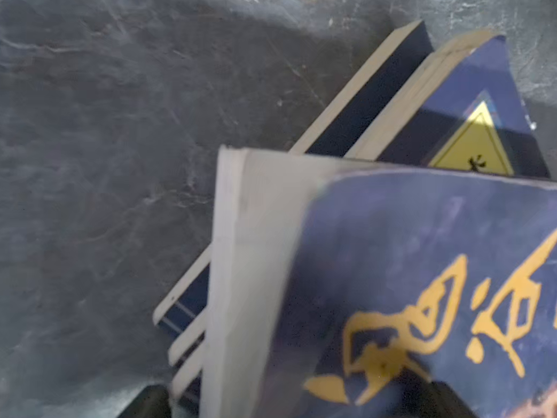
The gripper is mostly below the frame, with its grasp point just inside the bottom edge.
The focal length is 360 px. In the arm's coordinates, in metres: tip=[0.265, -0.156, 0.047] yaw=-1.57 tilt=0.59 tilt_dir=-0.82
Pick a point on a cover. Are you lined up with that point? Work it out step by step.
Cover: at (509, 289)
Going straight down, the gripper lands at: (286, 409)
Offset right in the picture ≈ 0.061 m
Offset up in the picture ≈ 0.026 m
Picture right, in the arm's axes = (cos(yaw), sin(yaw)) = (cos(-1.57), sin(-1.57)) = (0.001, -1.000)
Picture up, in the arm's axes = (-sin(yaw), cos(yaw)) = (1.000, 0.001)
Move = offset right * picture right + offset up * picture up = 0.061 * (0.001, -1.000) + 0.026 * (1.000, 0.001) = (0.026, -0.061) m
Goal = tip + move = (0.265, -0.156) + (0.026, -0.061) = (0.291, -0.217) m
Distance to move = sqrt(0.026^2 + (-0.061)^2) = 0.066 m
Lined up (within 0.02 m)? 0.066 >= 0.02, so no
